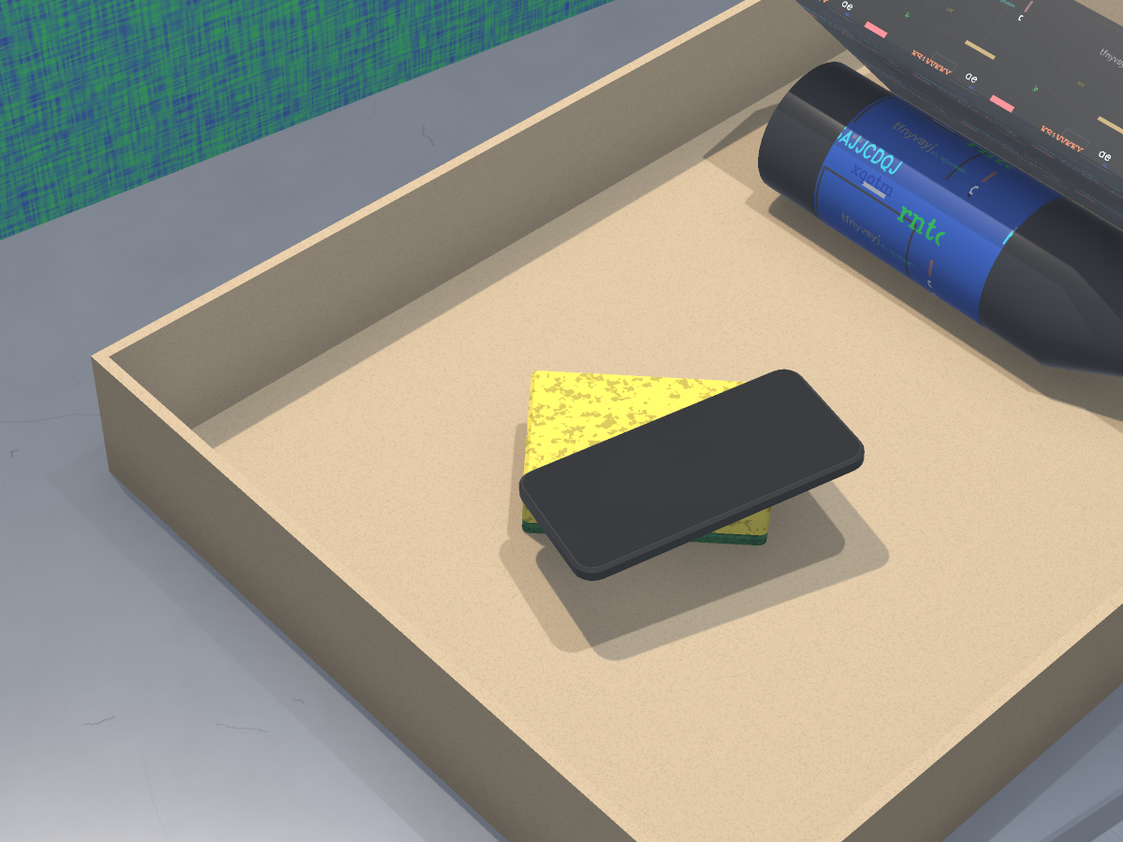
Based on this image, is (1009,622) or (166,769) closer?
(166,769)

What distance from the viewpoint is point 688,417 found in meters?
1.015

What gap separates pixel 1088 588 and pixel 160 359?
438 mm

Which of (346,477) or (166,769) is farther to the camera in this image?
(346,477)

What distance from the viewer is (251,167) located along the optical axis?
1.216m

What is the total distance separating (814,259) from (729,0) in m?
0.243

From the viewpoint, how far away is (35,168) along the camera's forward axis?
4.206ft

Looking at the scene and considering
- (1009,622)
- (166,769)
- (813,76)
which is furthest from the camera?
(813,76)

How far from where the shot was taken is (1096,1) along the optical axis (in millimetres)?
1249

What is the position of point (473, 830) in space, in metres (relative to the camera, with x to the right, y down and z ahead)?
(-0.036, 0.168, 0.915)

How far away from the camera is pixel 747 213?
3.929ft

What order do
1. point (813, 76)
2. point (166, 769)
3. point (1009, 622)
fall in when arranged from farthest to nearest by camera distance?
point (813, 76) → point (1009, 622) → point (166, 769)

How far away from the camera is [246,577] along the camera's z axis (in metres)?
0.987

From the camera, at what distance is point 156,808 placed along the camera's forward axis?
0.918 meters

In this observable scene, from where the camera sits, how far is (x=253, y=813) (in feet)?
3.011

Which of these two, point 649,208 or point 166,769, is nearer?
point 166,769

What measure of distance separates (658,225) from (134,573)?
351 mm

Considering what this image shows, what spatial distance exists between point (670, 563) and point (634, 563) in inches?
2.40

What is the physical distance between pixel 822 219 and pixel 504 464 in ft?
0.768

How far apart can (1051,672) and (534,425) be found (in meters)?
0.266

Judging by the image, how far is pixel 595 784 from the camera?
93.0 centimetres

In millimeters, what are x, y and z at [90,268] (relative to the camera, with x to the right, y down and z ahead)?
(-244, -79, 1153)

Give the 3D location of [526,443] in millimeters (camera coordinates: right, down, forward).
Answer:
(-16, 11, 1021)
